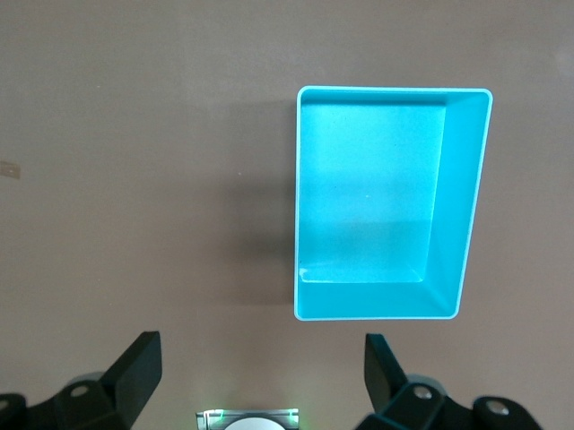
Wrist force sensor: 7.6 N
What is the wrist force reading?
The wrist force sensor reads 7.6 N.

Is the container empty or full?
Empty

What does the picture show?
A rectangular blue container sits on a plain brownish-grey surface, with black gripper fingers at the bottom edge.

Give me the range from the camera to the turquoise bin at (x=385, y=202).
It's about 0.559 m away.

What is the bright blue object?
A plastic bin

